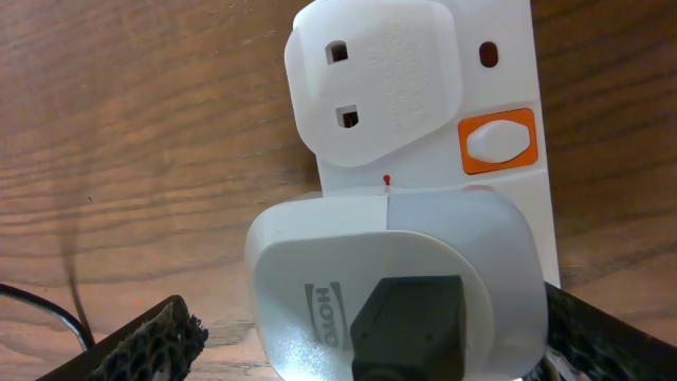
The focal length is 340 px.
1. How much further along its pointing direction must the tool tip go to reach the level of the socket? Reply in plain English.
The along-axis distance from the fingertips to the socket works out to 2.4 cm.
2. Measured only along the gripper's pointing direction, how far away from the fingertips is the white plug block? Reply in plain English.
Along where the gripper points, the separation between its tips and the white plug block is 2.9 cm.
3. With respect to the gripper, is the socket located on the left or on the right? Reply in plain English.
The socket lies to the gripper's right.
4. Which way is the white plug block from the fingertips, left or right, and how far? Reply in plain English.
To line the gripper up with the white plug block, it needs to move 1.0 cm right.
